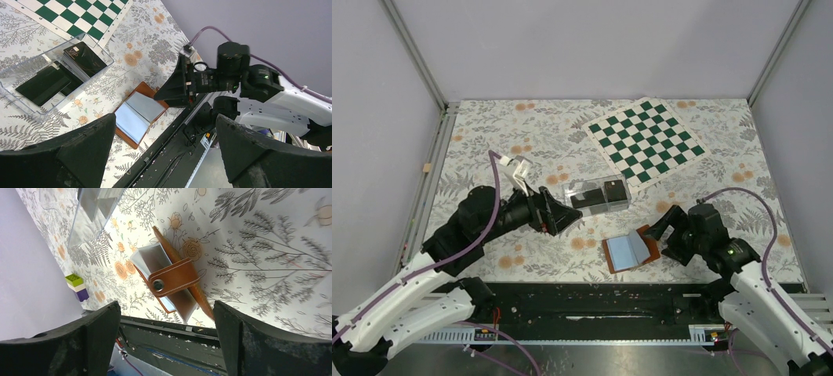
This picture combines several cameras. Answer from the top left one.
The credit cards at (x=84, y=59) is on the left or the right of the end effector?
Left
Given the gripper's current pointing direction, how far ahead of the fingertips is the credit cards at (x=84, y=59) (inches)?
9.2 inches
